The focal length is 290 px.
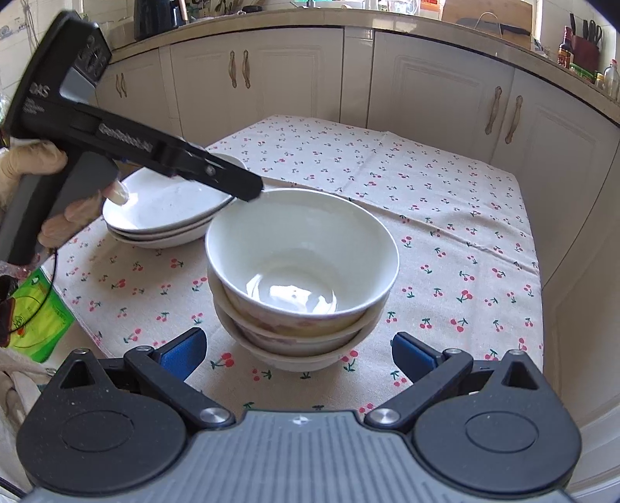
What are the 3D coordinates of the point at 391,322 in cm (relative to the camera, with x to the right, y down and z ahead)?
(7.4, 4.6, 22.4)

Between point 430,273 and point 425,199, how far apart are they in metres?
0.147

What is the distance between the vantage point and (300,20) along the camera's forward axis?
581 mm

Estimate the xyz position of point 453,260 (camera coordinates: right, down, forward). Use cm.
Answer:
(16.0, -0.6, 27.5)

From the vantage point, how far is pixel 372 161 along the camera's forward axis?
0.434 m

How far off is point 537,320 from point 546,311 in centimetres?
76.8

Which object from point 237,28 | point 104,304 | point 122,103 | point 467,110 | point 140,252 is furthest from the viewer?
point 122,103

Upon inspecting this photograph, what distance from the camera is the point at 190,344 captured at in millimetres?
116

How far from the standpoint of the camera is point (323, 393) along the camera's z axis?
18.3 centimetres

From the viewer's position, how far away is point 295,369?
0.164 meters

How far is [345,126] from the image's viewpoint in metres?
0.557

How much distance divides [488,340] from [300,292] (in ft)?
0.547

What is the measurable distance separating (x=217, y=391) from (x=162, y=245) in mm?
160

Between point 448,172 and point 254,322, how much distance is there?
0.438 meters

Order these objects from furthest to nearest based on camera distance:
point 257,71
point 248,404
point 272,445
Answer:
1. point 257,71
2. point 248,404
3. point 272,445

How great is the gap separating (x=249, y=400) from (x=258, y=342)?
63 millimetres

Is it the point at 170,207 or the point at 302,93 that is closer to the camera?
the point at 170,207

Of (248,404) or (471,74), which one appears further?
(471,74)

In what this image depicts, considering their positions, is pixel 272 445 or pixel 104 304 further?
pixel 104 304

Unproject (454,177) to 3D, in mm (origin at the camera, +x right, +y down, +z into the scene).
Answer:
(255, -147, 414)

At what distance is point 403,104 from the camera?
0.669 meters

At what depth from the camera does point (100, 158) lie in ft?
0.453

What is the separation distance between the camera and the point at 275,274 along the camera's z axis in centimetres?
19.9
